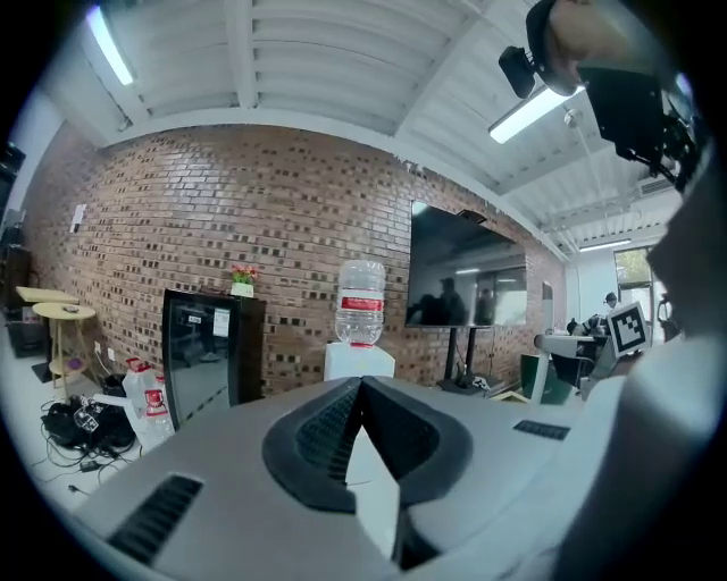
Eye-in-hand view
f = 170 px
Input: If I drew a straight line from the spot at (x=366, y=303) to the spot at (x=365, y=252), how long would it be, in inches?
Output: approx. 21.6 in
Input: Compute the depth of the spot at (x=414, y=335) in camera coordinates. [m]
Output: approx. 1.350 m
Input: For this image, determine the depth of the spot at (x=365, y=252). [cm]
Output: approx. 126.0 cm
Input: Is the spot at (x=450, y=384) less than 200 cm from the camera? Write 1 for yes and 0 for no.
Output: 1
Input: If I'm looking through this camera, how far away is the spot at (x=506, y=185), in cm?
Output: approx. 194.5 cm
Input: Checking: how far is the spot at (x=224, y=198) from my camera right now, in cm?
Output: approx. 94.4 cm
